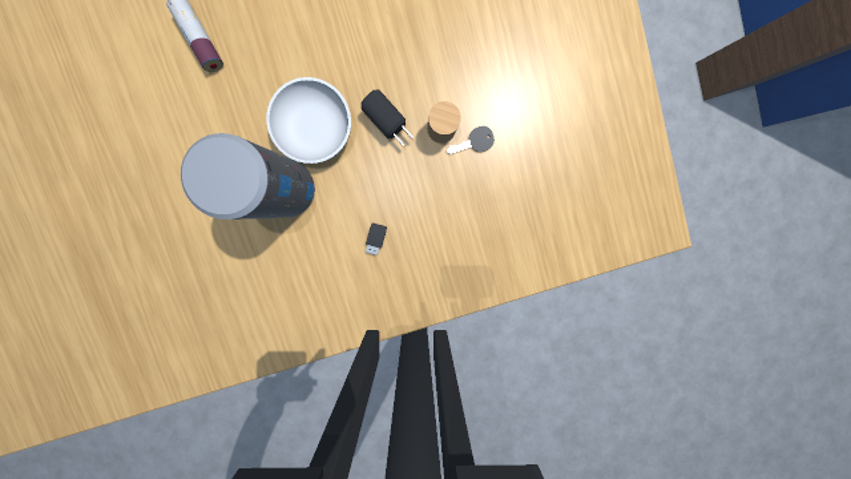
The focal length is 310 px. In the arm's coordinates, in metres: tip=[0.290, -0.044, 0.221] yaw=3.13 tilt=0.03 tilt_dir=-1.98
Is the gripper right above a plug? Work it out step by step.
Plug: at (375, 238)
Going straight down, the gripper lands at: (412, 259)
Error right in the picture: about -0.043 m
Error up in the picture: about 0.025 m
Picture right, in the arm's axes = (cos(yaw), sin(yaw)) = (cos(3.13), sin(3.13)) = (-1.000, 0.012)
Picture up, in the arm's axes = (-sin(yaw), cos(yaw)) = (-0.012, -1.000)
Move = error right * picture right + error up * picture up = -0.043 * (-1.000, 0.012) + 0.025 * (-0.012, -1.000) = (0.043, -0.026) m
Goal = tip + move = (0.290, -0.044) + (0.043, -0.026) = (0.333, -0.070) m
Length of the move = sqrt(0.043^2 + (-0.026)^2) = 0.050 m
Lined up (within 0.02 m)? 0.050 >= 0.02, so no
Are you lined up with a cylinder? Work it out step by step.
Cylinder: at (443, 121)
Going straight down, the gripper lands at: (412, 259)
Error right in the picture: about 0.031 m
Error up in the picture: about 0.149 m
Picture right, in the arm's axes = (cos(yaw), sin(yaw)) = (cos(3.13), sin(3.13)) = (-1.000, 0.012)
Picture up, in the arm's axes = (-sin(yaw), cos(yaw)) = (-0.012, -1.000)
Move = error right * picture right + error up * picture up = 0.031 * (-1.000, 0.012) + 0.149 * (-0.012, -1.000) = (-0.033, -0.149) m
Goal = tip + move = (0.290, -0.044) + (-0.033, -0.149) = (0.257, -0.193) m
Length of the move = sqrt((-0.033)^2 + (-0.149)^2) = 0.153 m
Lined up (within 0.02 m)? 0.153 >= 0.02, so no
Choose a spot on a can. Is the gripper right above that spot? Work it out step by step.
Can: at (243, 180)
Going straight down, the gripper lands at: (412, 259)
Error right in the picture: about -0.128 m
Error up in the picture: about 0.081 m
Picture right, in the arm's axes = (cos(yaw), sin(yaw)) = (cos(3.13), sin(3.13)) = (-1.000, 0.012)
Picture up, in the arm's axes = (-sin(yaw), cos(yaw)) = (-0.012, -1.000)
Move = error right * picture right + error up * picture up = -0.128 * (-1.000, 0.012) + 0.081 * (-0.012, -1.000) = (0.127, -0.083) m
Goal = tip + move = (0.290, -0.044) + (0.127, -0.083) = (0.417, -0.127) m
Length of the move = sqrt(0.127^2 + (-0.083)^2) = 0.152 m
Lined up (within 0.02 m)? 0.152 >= 0.02, so no
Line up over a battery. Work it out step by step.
Battery: at (194, 35)
Going straight down, the gripper lands at: (412, 259)
Error right in the picture: about -0.227 m
Error up in the picture: about 0.237 m
Picture right, in the arm's axes = (cos(yaw), sin(yaw)) = (cos(3.13), sin(3.13)) = (-1.000, 0.012)
Picture up, in the arm's axes = (-sin(yaw), cos(yaw)) = (-0.012, -1.000)
Move = error right * picture right + error up * picture up = -0.227 * (-1.000, 0.012) + 0.237 * (-0.012, -1.000) = (0.224, -0.240) m
Goal = tip + move = (0.290, -0.044) + (0.224, -0.240) = (0.514, -0.284) m
Length of the move = sqrt(0.224^2 + (-0.240)^2) = 0.328 m
Lined up to begin with (within 0.02 m)? 0.328 >= 0.02, so no
